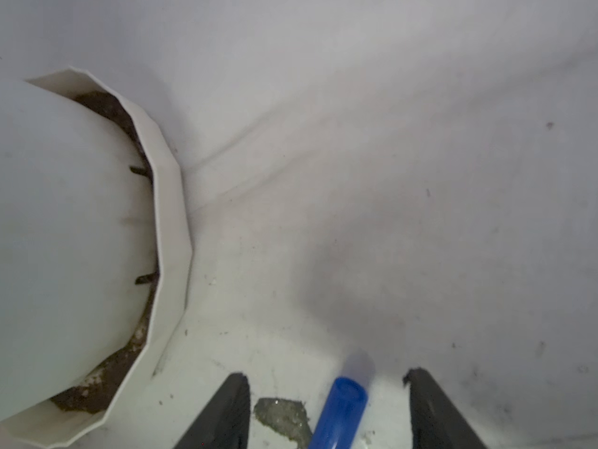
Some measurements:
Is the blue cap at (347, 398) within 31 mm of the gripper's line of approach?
yes
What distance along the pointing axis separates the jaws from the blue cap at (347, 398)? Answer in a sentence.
The blue cap at (347, 398) lies ahead of the gripper tips, along the gripper axis, by 0.6 cm.
